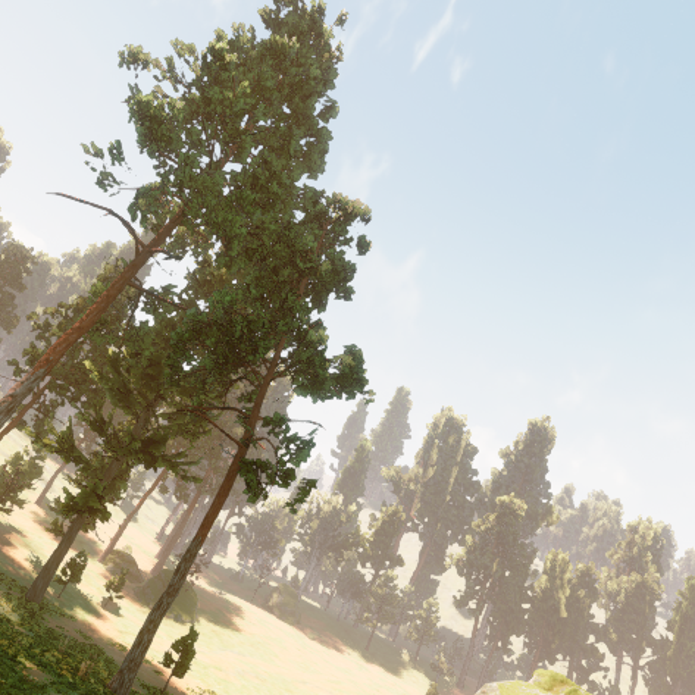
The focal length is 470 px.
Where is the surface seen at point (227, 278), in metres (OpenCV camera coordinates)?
(-9.82, -5.43, 37.27)

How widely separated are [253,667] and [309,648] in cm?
2601

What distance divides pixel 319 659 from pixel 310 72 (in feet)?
222

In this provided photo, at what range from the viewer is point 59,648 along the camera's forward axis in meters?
20.2

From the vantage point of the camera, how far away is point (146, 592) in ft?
154

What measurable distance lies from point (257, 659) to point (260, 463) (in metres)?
38.3

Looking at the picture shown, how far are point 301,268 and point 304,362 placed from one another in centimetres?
689

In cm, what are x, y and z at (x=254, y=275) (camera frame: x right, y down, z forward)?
(-536, -399, 2645)

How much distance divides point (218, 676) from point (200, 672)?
74.1 inches

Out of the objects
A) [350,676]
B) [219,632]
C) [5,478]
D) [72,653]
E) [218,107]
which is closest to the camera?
[72,653]

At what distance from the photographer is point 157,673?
2745cm

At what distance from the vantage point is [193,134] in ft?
88.9

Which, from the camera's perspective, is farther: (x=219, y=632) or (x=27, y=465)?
(x=219, y=632)

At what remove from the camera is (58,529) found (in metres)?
35.9

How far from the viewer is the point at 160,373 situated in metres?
31.2

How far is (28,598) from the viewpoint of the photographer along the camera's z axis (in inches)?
1081

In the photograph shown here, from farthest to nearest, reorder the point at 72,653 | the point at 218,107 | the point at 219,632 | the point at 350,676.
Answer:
the point at 350,676
the point at 219,632
the point at 218,107
the point at 72,653

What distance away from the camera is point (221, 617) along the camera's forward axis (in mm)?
55236

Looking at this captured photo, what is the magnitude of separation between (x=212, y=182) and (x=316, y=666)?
57551 millimetres

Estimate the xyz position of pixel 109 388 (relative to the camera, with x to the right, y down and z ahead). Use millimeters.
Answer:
(-17307, 2979, 32309)

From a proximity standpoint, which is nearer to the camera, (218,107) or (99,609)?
(218,107)

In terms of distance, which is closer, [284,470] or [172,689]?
[284,470]

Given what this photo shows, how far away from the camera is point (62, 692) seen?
49.6 feet
